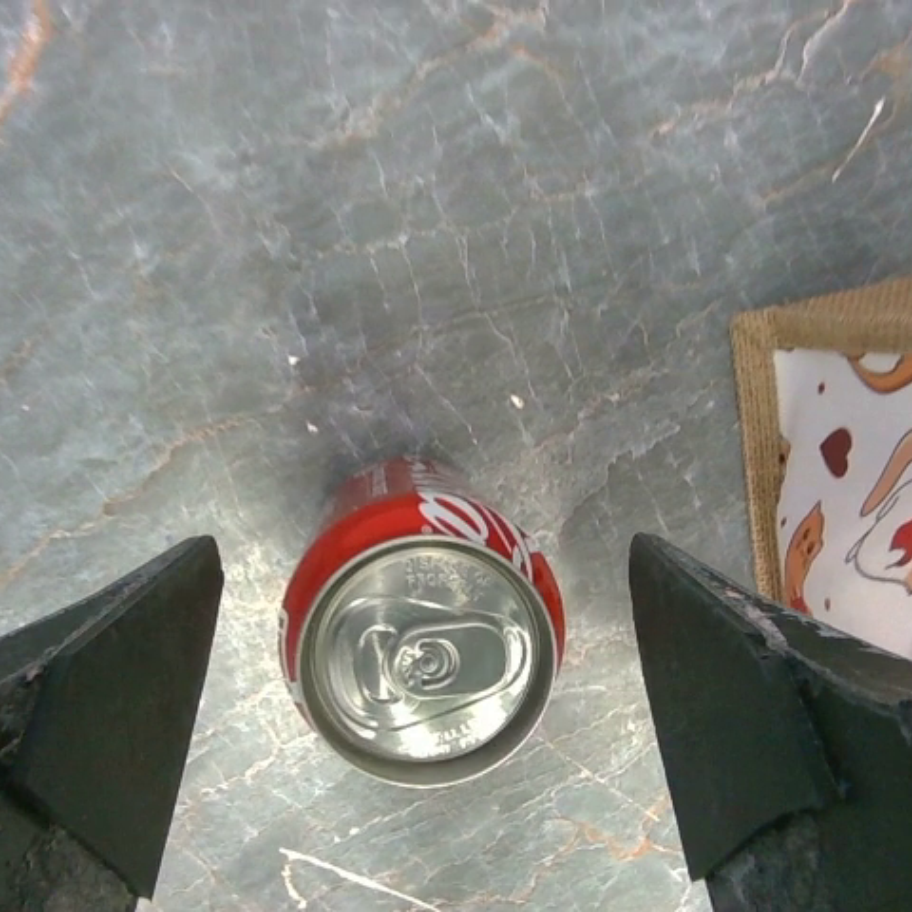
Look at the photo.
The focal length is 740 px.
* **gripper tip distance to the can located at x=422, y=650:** 2.1 centimeters
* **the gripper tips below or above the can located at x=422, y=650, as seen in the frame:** above
